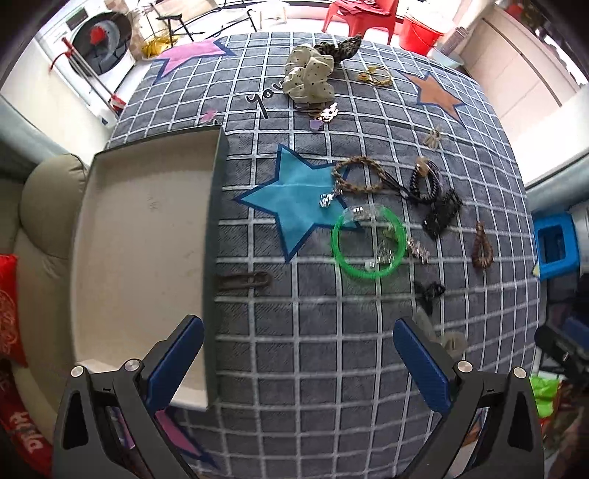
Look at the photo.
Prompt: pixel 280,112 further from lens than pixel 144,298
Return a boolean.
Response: true

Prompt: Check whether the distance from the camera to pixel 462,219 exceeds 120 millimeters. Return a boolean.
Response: true

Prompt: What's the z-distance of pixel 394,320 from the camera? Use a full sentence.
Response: The estimated depth of pixel 394,320 from the camera is 219 millimeters.

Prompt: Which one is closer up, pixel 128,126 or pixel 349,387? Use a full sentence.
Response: Of pixel 349,387 and pixel 128,126, the one nearer the lens is pixel 349,387.

